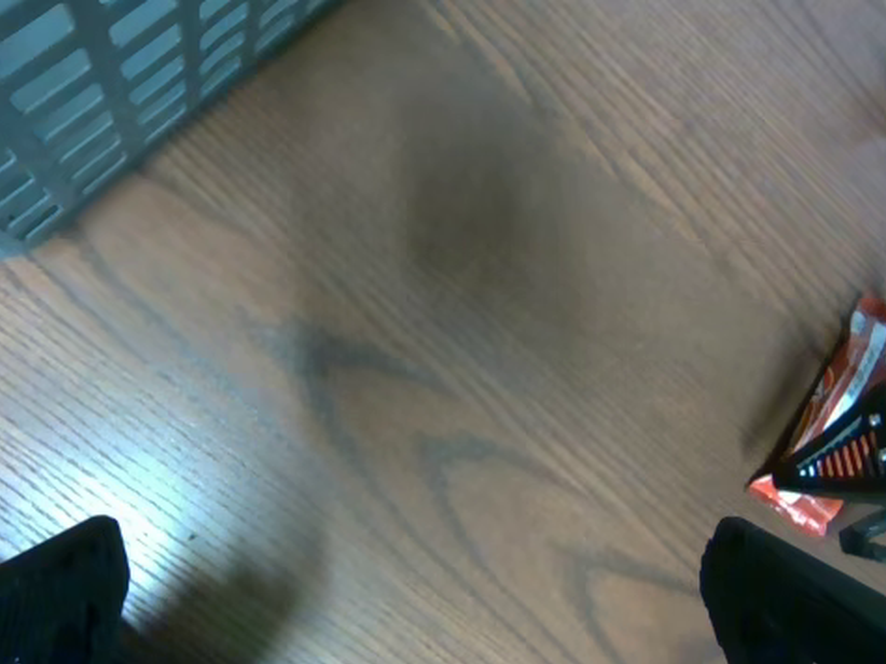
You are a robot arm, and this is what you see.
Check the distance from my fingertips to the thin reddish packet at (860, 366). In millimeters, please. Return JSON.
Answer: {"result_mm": 435}
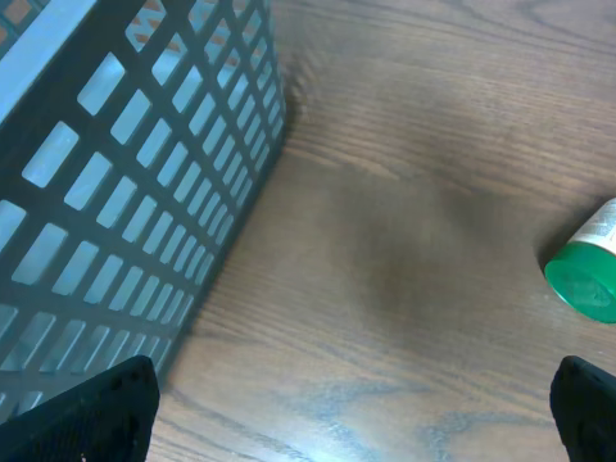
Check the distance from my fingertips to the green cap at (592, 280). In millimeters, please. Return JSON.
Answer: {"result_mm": 269}
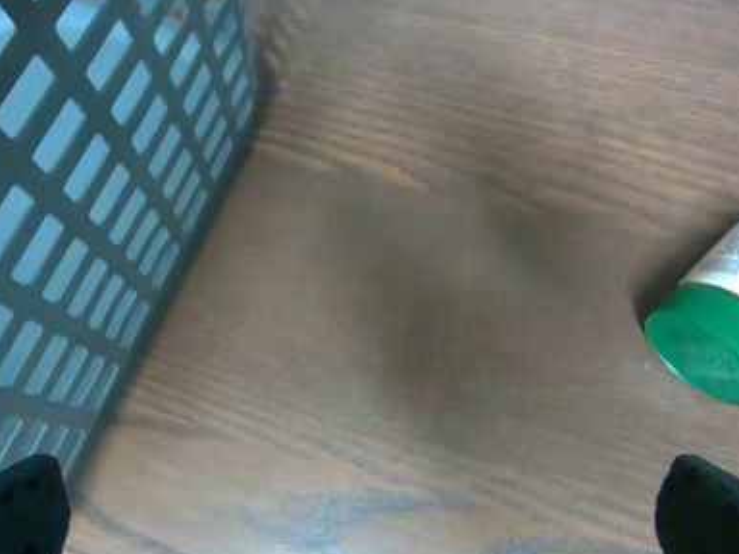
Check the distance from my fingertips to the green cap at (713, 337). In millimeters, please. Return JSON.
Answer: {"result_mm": 270}
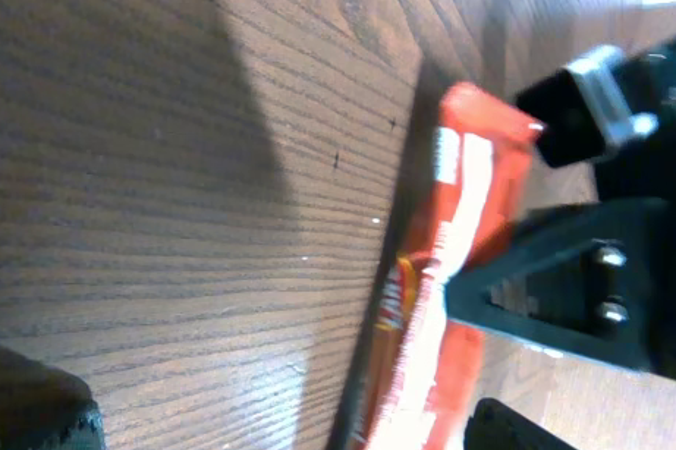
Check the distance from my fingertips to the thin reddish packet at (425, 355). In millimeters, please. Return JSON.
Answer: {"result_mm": 106}
